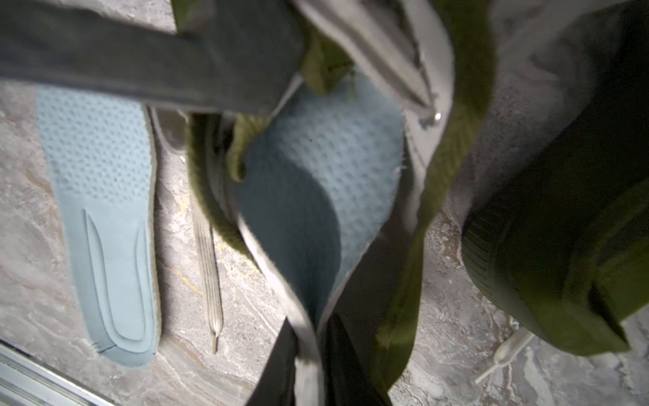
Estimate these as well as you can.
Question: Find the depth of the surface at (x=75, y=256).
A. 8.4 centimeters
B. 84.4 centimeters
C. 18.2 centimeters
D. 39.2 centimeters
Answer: C.

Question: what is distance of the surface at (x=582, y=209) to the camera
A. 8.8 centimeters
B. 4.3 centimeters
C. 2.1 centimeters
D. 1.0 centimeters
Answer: A.

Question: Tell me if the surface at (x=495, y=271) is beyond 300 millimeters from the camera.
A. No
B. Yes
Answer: A.

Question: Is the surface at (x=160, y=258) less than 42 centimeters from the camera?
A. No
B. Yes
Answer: B.

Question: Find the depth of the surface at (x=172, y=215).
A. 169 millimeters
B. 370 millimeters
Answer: A.

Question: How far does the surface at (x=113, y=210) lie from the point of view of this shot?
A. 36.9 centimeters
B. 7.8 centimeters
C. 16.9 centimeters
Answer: C.

